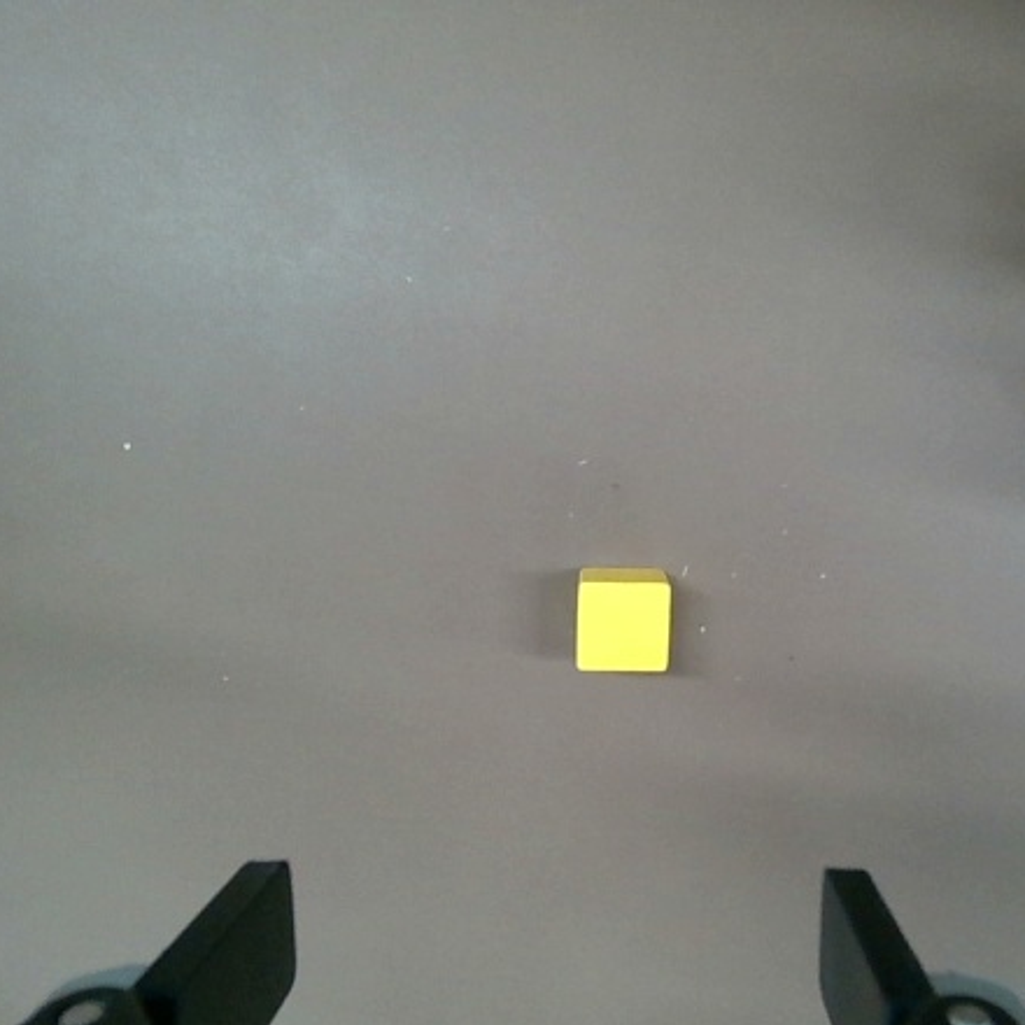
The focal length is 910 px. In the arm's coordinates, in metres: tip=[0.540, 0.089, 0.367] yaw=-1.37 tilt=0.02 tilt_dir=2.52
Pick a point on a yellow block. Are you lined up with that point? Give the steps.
Yellow block: at (623, 599)
Going straight down, the gripper lands at: (606, 598)
Error right in the image ≈ 0.009 m
Error up in the image ≈ -0.001 m
Image right, in the arm's axes = (cos(yaw), sin(yaw)) = (cos(-1.37), sin(-1.37)) = (0.199, -0.980)
Image up, in the arm's axes = (-sin(yaw), cos(yaw)) = (0.980, 0.199)
Move = error right × image right + error up × image up = 0.009 × (0.199, -0.980) + (-0.001) × (0.980, 0.199) = (0.001, -0.009) m
New position = tip + move = (0.540, 0.089) + (0.001, -0.009) = (0.541, 0.080) m
Distance to move = √(0.001² + (-0.009)²) = 0.009 m
Lined up (within 0.02 m)? 0.009 < 0.02, so yes
